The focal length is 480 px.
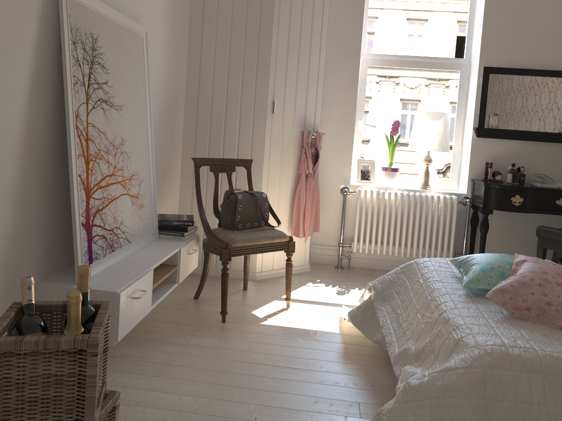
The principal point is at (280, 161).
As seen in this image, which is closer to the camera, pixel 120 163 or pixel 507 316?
pixel 507 316

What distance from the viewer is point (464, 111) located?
4.20 m

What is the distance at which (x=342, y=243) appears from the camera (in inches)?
157

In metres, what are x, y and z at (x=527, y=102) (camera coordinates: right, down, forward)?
(1.98, -0.48, 3.88)

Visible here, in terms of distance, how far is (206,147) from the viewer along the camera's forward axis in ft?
11.6

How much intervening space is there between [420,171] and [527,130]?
0.90 metres

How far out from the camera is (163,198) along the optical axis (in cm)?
324

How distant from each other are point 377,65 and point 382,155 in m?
0.79

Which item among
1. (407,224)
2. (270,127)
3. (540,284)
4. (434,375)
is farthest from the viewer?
(407,224)

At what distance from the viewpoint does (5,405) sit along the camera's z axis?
120cm

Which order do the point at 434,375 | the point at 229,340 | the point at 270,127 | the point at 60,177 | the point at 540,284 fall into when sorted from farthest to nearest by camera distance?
the point at 270,127 > the point at 229,340 > the point at 60,177 > the point at 540,284 > the point at 434,375

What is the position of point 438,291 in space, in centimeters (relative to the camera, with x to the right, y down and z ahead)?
(64, 53, 197)

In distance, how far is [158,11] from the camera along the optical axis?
2.89m

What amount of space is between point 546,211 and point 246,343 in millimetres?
2452

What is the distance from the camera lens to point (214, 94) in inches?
138

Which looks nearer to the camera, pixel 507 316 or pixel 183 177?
pixel 507 316

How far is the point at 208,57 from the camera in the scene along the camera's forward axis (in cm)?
349

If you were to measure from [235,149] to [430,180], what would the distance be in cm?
181

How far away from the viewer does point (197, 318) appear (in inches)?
108

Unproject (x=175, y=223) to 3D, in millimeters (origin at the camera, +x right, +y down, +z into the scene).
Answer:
(-596, 350, 2746)

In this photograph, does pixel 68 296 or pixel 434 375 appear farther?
pixel 434 375

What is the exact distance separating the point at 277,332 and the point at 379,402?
2.50 feet

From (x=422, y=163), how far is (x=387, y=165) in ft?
1.00
